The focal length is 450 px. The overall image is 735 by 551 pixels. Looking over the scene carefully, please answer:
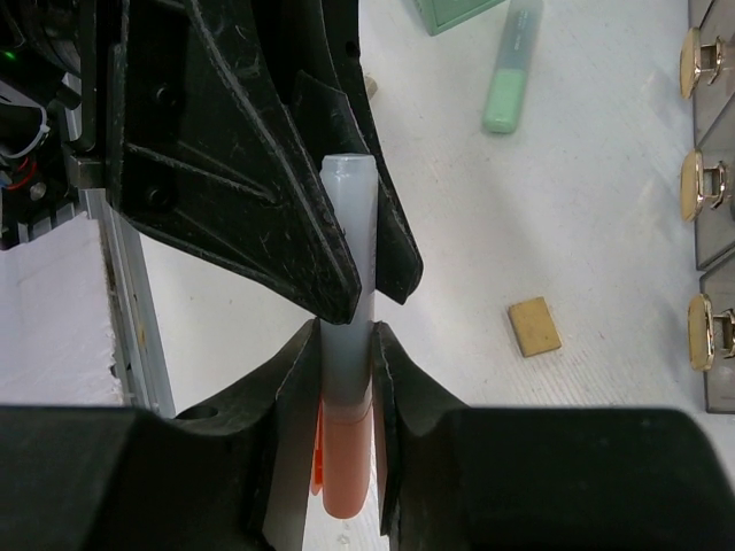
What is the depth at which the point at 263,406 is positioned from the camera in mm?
78

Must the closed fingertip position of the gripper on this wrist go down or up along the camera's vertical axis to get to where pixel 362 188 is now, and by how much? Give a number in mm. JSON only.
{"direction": "up", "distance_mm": 41}

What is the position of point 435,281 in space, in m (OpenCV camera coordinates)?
(0.047, 0.000, 0.310)

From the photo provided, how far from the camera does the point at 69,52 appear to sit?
16.2 centimetres

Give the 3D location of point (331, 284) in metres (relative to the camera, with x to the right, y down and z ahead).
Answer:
(-0.009, 0.000, 0.115)

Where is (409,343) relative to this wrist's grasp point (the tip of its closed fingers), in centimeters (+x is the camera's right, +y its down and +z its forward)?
(3.4, 2.5, 15.4)

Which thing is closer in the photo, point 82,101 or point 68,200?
point 82,101

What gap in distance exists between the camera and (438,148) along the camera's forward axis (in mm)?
337

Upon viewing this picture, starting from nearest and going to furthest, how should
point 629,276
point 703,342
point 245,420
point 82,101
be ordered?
point 245,420 → point 82,101 → point 703,342 → point 629,276

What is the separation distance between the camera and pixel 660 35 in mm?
308

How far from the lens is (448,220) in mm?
319

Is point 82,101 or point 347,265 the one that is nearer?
point 347,265

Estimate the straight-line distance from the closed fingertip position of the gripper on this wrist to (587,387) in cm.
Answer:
18.4

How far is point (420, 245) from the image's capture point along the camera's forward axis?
1.051ft

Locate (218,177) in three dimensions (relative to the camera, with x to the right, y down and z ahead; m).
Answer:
(-0.041, -0.029, 0.124)

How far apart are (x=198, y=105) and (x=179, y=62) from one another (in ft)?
0.04

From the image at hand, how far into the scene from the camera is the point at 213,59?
0.356 ft

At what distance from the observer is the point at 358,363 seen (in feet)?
0.44

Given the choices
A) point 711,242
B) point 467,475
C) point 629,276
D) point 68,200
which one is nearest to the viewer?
point 467,475

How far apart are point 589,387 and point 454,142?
0.631 ft

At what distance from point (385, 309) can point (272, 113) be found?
21.6cm

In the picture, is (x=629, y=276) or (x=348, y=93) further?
(x=629, y=276)

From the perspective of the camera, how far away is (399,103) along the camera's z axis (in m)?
0.36

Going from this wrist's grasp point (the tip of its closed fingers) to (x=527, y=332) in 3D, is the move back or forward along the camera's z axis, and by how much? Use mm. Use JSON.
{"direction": "forward", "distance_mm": 122}

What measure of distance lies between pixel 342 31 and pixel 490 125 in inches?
8.02
